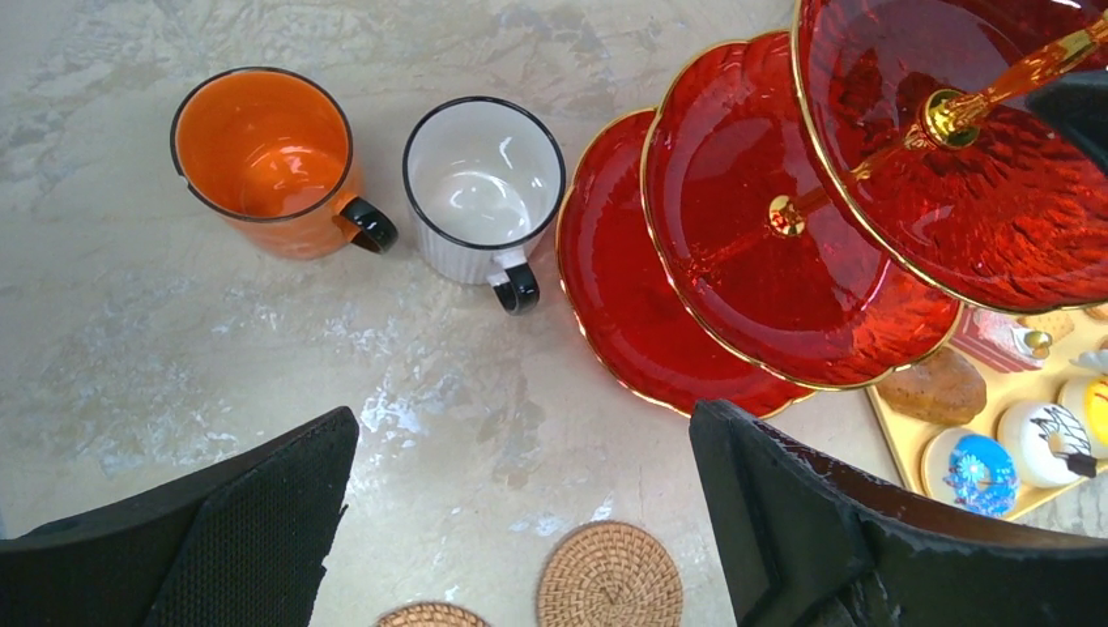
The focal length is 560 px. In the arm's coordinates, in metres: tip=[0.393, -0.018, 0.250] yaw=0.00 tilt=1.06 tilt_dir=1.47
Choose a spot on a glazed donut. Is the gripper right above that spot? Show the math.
Glazed donut: at (971, 482)
Where the gripper would land: (481, 433)
Gap right in the image: about 0.350 m
Gap up in the image: about -0.033 m
Image right, in the arm's axes = (cos(yaw), sin(yaw)) = (cos(0.00), sin(0.00)) = (1.000, 0.000)
Image up, in the arm's axes = (-sin(yaw), cos(yaw)) = (0.000, 1.000)
Move = gap right * image right + gap up * image up = 0.350 * (1.000, 0.000) + (-0.033) * (0.000, 1.000) = (0.350, -0.033) m
Target = tip + move = (0.393, -0.018) + (0.350, -0.033) = (0.743, -0.051) m
Distance to move = sqrt(0.350^2 + (-0.033)^2) = 0.352 m
Lined up (within 0.02 m)? 0.352 >= 0.02, so no
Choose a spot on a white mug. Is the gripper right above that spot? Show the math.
White mug: at (482, 156)
Where the gripper would land: (481, 433)
Gap right in the image: about -0.008 m
Gap up in the image: about 0.175 m
Image right, in the arm's axes = (cos(yaw), sin(yaw)) = (cos(0.00), sin(0.00)) = (1.000, 0.000)
Image up, in the arm's axes = (-sin(yaw), cos(yaw)) = (0.000, 1.000)
Move = gap right * image right + gap up * image up = -0.008 * (1.000, 0.000) + 0.175 * (0.000, 1.000) = (-0.008, 0.175) m
Target = tip + move = (0.393, -0.018) + (-0.008, 0.175) = (0.385, 0.157) m
Distance to move = sqrt((-0.008)^2 + 0.175^2) = 0.175 m
Lined up (within 0.02 m)? 0.175 >= 0.02, so no
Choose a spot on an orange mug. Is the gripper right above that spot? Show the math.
Orange mug: at (259, 136)
Where the gripper would land: (481, 433)
Gap right in the image: about -0.145 m
Gap up in the image: about 0.177 m
Image right, in the arm's axes = (cos(yaw), sin(yaw)) = (cos(0.00), sin(0.00)) = (1.000, 0.000)
Image up, in the arm's axes = (-sin(yaw), cos(yaw)) = (0.000, 1.000)
Move = gap right * image right + gap up * image up = -0.145 * (1.000, 0.000) + 0.177 * (0.000, 1.000) = (-0.145, 0.177) m
Target = tip + move = (0.393, -0.018) + (-0.145, 0.177) = (0.248, 0.159) m
Distance to move = sqrt((-0.145)^2 + 0.177^2) = 0.229 m
Lined up (within 0.02 m)? 0.229 >= 0.02, so no
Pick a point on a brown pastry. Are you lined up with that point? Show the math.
Brown pastry: at (936, 392)
Where the gripper would land: (481, 433)
Gap right in the image: about 0.341 m
Gap up in the image: about 0.033 m
Image right, in the arm's axes = (cos(yaw), sin(yaw)) = (cos(0.00), sin(0.00)) = (1.000, 0.000)
Image up, in the arm's axes = (-sin(yaw), cos(yaw)) = (0.000, 1.000)
Move = gap right * image right + gap up * image up = 0.341 * (1.000, 0.000) + 0.033 * (0.000, 1.000) = (0.341, 0.033) m
Target = tip + move = (0.393, -0.018) + (0.341, 0.033) = (0.734, 0.015) m
Distance to move = sqrt(0.341^2 + 0.033^2) = 0.343 m
Lined up (within 0.02 m)? 0.343 >= 0.02, so no
